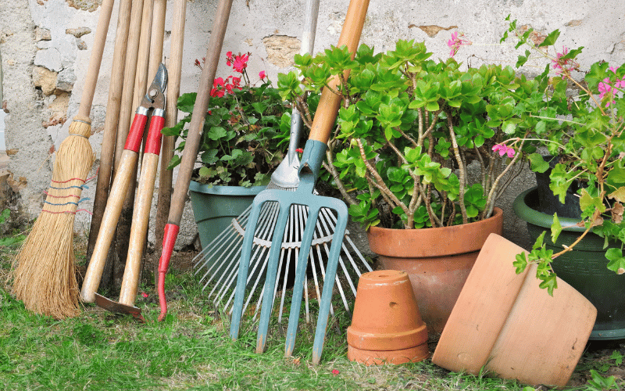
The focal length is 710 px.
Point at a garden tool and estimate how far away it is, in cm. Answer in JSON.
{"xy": [140, 219], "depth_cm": 164.5}
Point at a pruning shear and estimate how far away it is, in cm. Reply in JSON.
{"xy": [139, 205], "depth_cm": 164.9}
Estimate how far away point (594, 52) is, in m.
1.75
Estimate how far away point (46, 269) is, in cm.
158.4
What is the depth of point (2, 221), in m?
2.01
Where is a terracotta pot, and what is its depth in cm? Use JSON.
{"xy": [515, 322], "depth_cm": 129.0}
